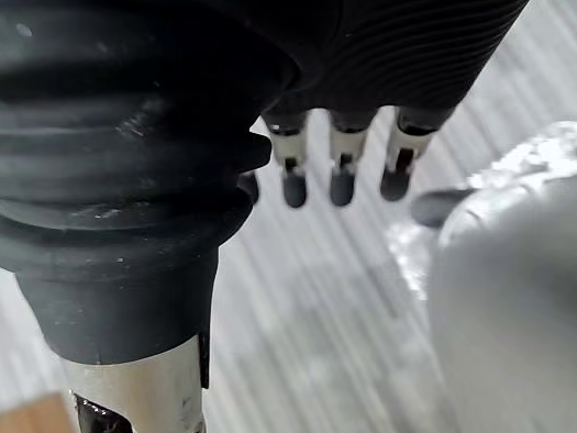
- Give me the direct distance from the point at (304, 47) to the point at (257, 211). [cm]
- About 58.7 cm, straight-line.
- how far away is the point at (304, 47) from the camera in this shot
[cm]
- Its depth is about 6.7 cm.
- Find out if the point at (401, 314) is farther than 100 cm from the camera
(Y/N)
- N
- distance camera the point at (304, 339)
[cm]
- 61.1 cm or so.
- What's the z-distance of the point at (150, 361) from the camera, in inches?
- Around 2.7 in.
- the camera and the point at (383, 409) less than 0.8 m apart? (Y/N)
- Y
